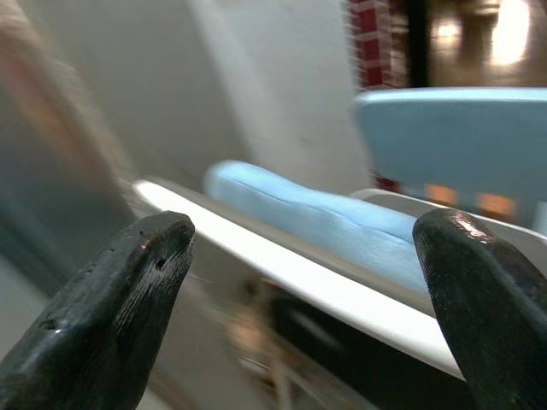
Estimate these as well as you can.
Q: Looking at this photo, is the point at [294, 94] farther from the camera than the point at [461, 293]? True or false?
A: True.
Q: Range to the point at [173, 231] in cm?
A: 8.8 cm.
Q: What's the depth to the point at [216, 15] in cm?
A: 82.7 cm.
Q: What's the distance from my viewpoint to the point at [320, 109] in cm?
A: 82.8 cm.
Q: How big is the depth gap between the point at [250, 60] and the point at [126, 250] in cm?
A: 77.1 cm.
